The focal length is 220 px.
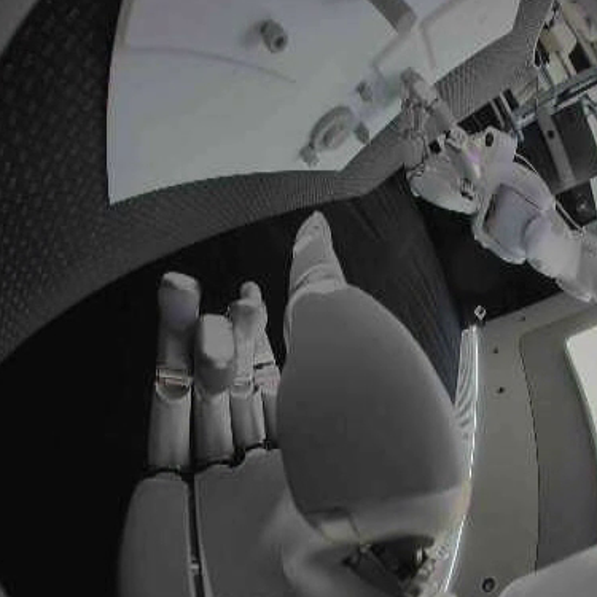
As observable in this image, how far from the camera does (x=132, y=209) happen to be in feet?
0.522

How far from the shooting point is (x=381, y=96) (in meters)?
0.230

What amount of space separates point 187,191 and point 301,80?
0.141 meters

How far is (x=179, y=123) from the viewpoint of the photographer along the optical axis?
0.404ft

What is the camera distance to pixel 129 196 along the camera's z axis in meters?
0.141

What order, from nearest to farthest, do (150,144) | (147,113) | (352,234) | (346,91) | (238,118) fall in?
1. (147,113)
2. (150,144)
3. (238,118)
4. (346,91)
5. (352,234)

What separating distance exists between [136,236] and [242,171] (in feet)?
0.436

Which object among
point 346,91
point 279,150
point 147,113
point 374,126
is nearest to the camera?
point 147,113

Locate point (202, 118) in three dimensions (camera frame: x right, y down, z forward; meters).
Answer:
(-0.073, -0.111, 0.134)

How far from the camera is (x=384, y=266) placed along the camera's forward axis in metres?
1.395

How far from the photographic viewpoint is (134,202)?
155mm

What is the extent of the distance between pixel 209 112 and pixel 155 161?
2.06 inches

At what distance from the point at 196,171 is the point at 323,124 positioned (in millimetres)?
149

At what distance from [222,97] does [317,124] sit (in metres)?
0.136

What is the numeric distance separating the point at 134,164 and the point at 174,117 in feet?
0.139

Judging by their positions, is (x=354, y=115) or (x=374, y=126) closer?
(x=354, y=115)

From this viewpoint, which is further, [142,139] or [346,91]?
[346,91]

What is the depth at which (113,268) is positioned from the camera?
194mm

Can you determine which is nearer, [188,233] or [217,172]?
[217,172]

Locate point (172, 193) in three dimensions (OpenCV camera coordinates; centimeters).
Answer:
(-12.5, -8.6, 18.4)

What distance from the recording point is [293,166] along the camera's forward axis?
0.291 metres

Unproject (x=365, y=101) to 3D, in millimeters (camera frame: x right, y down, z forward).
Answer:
(75, -183, 202)

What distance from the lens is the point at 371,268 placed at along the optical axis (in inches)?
50.89
